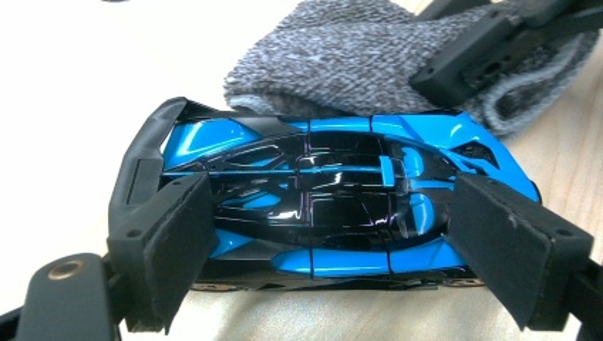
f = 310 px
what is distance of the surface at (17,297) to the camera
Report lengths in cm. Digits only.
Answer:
11.7
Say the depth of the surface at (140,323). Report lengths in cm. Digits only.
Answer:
6.3
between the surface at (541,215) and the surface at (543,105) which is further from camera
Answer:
surface at (543,105)
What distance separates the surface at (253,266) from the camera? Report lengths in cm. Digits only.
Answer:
10.0
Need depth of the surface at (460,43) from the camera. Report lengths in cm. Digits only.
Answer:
11.5
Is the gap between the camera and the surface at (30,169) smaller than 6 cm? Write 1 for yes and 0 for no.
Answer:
0
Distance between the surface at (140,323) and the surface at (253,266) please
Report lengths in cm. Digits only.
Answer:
4.1
